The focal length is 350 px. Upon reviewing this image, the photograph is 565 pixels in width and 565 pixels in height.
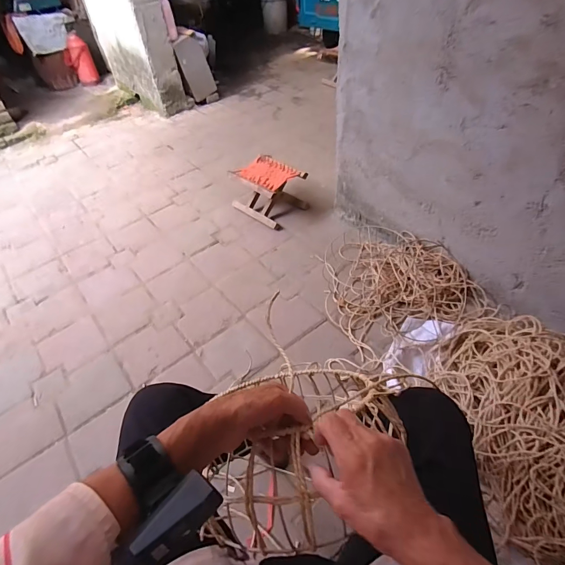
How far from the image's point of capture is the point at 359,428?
1.121 feet

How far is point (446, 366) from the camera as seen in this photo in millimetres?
1045

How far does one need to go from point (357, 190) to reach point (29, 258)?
1.46 m

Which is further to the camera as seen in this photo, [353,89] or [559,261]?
[353,89]

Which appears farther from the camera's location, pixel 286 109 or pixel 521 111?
pixel 286 109

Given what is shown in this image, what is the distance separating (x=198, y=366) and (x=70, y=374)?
1.404ft

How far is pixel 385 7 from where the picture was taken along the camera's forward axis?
95.5cm

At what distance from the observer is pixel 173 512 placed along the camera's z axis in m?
0.28

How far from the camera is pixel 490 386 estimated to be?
3.022 ft

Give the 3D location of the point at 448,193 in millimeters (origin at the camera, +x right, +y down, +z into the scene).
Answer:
(518, -278, 1105)

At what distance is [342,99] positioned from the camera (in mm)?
1221

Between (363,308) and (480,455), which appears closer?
(480,455)

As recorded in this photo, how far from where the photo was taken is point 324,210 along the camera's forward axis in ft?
5.34

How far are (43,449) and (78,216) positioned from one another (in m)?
1.17

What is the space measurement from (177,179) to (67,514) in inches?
73.79

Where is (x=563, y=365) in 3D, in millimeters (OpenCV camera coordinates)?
(687, 203, 866)

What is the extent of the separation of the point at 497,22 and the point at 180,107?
7.547 feet

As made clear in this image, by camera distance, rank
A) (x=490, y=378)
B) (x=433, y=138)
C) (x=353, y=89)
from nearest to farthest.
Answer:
(x=490, y=378) < (x=433, y=138) < (x=353, y=89)

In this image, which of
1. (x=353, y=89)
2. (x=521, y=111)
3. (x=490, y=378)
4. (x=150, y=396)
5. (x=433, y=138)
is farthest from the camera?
(x=353, y=89)

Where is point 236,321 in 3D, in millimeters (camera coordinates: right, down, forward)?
(-159, 133, 1226)

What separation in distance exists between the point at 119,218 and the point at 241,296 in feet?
2.85

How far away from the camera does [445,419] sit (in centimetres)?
50.1

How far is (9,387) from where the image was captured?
111.7 centimetres
